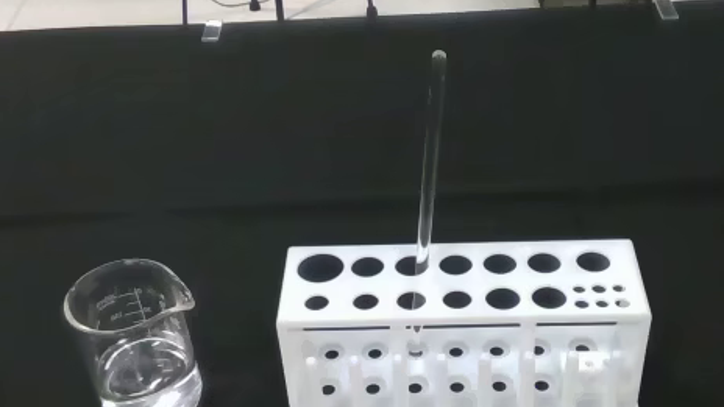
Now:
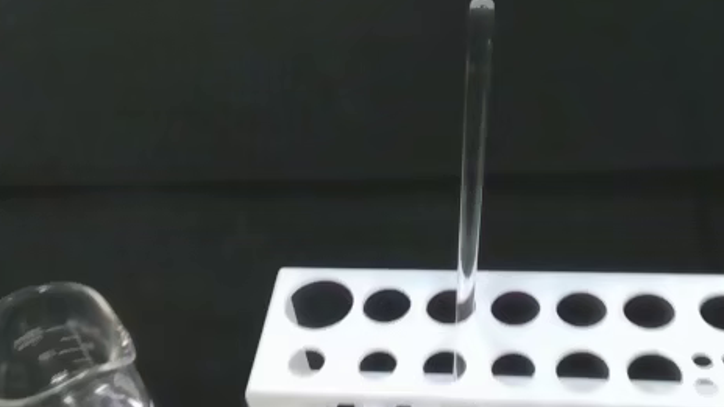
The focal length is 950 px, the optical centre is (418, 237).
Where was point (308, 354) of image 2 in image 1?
[316, 298]
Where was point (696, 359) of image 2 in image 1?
[575, 288]
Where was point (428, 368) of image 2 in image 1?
[400, 302]
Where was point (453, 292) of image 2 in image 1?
[413, 257]
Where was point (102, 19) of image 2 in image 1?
[101, 90]
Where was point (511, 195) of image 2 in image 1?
[440, 211]
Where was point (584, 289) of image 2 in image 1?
[500, 251]
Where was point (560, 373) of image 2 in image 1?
[488, 300]
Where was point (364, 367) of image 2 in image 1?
[356, 303]
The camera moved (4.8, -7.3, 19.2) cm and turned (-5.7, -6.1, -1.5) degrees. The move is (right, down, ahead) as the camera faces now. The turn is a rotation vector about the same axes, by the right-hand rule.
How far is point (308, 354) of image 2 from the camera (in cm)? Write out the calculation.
Match in image 1: (316, 298)
Lens distortion: small
Without the rotation = (316, 298) rotated by (5.7, 6.1, 1.5) degrees = (417, 202)
Disparity in y = 202 - 354 = -152 px
Pixels from centre = 202 - 237 = -35 px
Depth = (focal length × move down - pixels from centre × move ahead) / disparity = (950 × (-7.3) - (-35) × 19.2) / (-152) = (-6935 - (-672)) / (-152) = -6263 / (-152) = 41.2 cm
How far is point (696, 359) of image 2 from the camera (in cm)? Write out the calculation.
Match in image 1: (575, 288)
Lens distortion: small
Without the rotation = (575, 288) rotated by (5.7, 6.1, 1.5) degrees = (681, 199)
Disparity in y = 199 - 359 = -160 px
Pixels from centre = 199 - 237 = -38 px
Depth = (focal length × move down - pixels from centre × move ahead) / disparity = (950 × (-7.3) - (-38) × 19.2) / (-160) = (-6935 - (-729.6)) / (-160) = -6205.4 / (-160) = 38.8 cm
